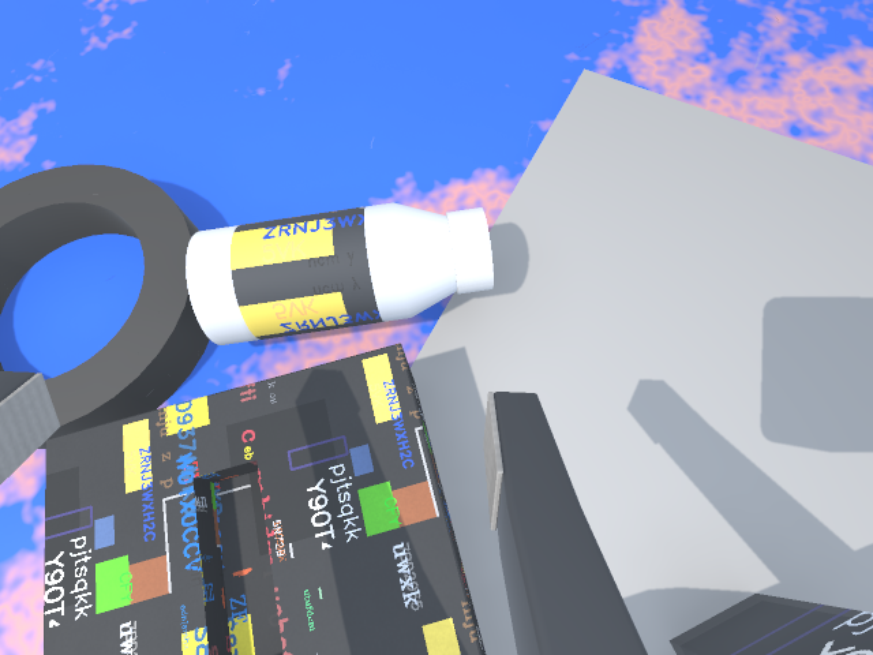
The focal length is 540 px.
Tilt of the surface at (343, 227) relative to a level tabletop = 13°
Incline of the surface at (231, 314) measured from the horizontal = 56°
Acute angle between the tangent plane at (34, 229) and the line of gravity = 0°
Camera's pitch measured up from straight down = 22°
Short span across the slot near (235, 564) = 1.9 cm
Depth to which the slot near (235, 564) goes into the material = 1.3 cm
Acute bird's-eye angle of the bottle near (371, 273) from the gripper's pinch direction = 10°
